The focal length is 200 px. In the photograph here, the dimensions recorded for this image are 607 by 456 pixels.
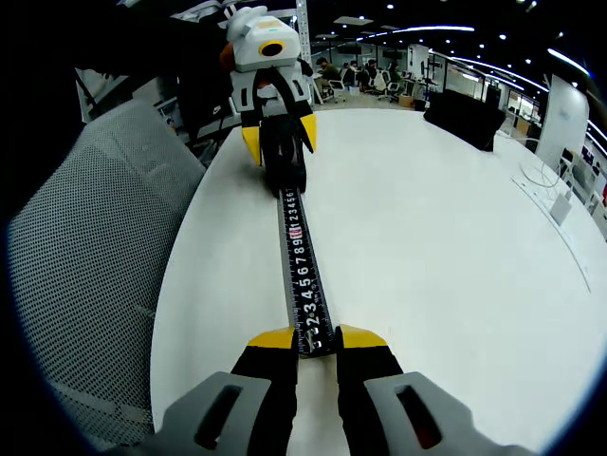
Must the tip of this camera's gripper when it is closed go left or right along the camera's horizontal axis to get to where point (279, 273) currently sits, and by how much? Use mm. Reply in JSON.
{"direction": "left", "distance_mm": 30}

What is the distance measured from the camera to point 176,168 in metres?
0.261

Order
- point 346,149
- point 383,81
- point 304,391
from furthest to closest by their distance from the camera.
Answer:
point 383,81 > point 346,149 > point 304,391

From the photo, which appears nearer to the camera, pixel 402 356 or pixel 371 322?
pixel 402 356

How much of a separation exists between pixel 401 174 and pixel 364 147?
0.096 m

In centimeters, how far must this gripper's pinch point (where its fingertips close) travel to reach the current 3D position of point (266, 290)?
5.0

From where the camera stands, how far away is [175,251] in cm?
18.9

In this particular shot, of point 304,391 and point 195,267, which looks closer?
point 304,391

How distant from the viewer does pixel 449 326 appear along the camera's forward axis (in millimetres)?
112

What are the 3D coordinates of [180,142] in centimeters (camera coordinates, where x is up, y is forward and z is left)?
(16.2, 27.5, 23.0)

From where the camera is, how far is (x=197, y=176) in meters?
0.308

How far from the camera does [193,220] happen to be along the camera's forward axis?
0.729 ft

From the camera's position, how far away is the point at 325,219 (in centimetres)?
19.9

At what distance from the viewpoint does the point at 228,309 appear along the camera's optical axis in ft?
0.464

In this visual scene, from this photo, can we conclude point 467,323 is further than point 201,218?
No

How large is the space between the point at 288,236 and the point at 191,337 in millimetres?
122

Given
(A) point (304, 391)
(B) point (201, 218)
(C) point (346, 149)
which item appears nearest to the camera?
(A) point (304, 391)

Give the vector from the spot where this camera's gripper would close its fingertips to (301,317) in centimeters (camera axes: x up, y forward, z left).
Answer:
(0.6, 0.2, 1.1)

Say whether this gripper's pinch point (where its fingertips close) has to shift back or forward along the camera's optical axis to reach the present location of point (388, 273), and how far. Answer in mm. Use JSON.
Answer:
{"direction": "forward", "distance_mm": 26}

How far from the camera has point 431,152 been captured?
29.9 cm

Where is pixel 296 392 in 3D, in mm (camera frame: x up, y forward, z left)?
(-99, 97, 9)

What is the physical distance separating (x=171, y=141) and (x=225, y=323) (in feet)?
0.998

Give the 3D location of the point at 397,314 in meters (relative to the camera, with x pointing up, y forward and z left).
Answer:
(-0.058, 0.127, -0.062)

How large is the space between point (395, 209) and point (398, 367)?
170 millimetres

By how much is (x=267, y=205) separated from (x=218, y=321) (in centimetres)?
13.6

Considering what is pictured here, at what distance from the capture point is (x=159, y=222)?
0.705 ft

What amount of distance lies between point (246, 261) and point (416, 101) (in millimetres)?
4708
